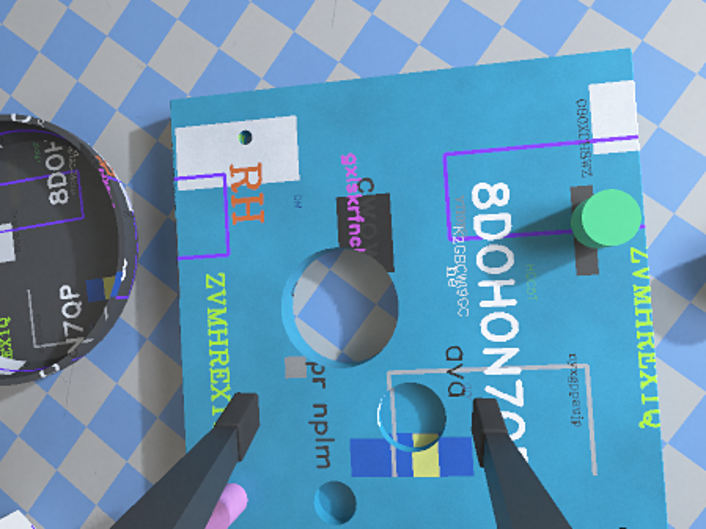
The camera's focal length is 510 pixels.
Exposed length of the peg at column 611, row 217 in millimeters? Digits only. 21
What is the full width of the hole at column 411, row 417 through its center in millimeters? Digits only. 30
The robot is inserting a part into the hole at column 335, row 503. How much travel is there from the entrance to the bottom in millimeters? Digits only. 7
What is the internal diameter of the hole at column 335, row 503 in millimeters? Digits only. 19
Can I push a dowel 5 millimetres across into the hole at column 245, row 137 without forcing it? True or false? true
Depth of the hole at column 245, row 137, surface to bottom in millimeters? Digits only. 8
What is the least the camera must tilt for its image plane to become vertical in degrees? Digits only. 77
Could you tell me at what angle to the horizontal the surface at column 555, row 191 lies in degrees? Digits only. 0
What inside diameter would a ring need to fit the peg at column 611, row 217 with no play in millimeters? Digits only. 21
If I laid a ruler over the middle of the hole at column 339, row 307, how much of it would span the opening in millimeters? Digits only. 54
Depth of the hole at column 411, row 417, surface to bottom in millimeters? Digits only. 7
